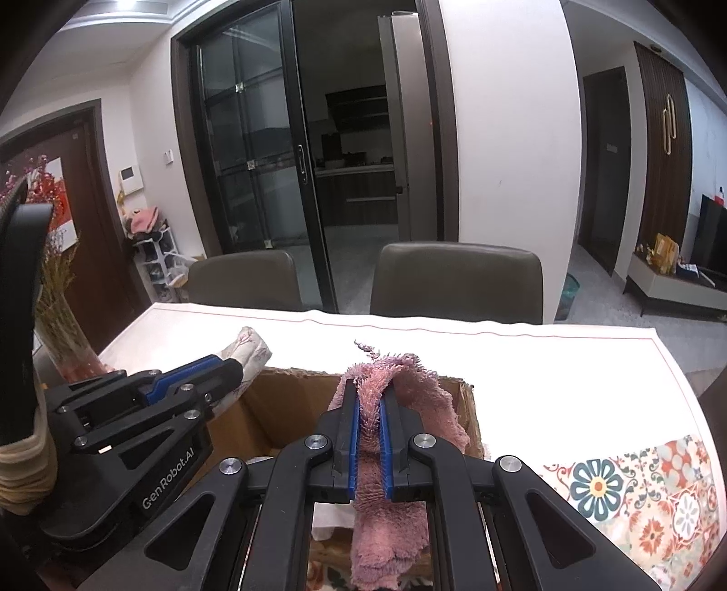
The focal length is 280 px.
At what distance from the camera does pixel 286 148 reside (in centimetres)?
126.8

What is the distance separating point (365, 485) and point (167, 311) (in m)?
0.851

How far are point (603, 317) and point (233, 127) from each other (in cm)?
276.8

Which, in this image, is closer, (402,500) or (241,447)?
(402,500)

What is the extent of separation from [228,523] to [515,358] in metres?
0.473

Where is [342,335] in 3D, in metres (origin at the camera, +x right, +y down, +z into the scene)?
(-0.048, 0.042, 0.530)

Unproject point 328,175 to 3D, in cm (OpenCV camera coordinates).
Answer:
(-46.6, -164.0, 304.3)

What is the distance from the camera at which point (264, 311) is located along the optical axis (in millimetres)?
632

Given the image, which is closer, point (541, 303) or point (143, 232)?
point (541, 303)

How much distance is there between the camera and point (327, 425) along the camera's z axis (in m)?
0.090

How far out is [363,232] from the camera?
3297 mm

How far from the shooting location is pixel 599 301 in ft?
5.511

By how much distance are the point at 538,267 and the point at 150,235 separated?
2.073m

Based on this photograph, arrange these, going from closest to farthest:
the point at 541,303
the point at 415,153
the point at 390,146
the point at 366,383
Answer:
the point at 366,383 → the point at 541,303 → the point at 415,153 → the point at 390,146

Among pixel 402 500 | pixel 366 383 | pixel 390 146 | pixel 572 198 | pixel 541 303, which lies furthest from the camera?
pixel 390 146

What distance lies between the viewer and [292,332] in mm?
553

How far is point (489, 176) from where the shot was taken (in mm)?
1031

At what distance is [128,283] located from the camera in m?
1.495

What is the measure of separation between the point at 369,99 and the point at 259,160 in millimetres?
2131

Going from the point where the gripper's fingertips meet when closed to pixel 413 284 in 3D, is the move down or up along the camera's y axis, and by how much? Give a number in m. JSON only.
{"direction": "up", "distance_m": 0.096}

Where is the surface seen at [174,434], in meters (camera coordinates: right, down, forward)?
(-0.068, 0.043, 0.074)

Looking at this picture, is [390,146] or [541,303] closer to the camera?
[541,303]

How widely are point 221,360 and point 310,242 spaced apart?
1.470 m

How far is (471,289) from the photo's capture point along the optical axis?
55.3 centimetres

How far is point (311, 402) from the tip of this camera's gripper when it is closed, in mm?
150

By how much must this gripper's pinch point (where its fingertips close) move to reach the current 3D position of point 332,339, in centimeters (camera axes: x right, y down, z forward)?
(-6.6, 1.3, 39.2)

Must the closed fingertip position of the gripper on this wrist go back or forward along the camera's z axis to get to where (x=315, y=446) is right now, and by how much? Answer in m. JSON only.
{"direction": "back", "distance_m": 0.054}
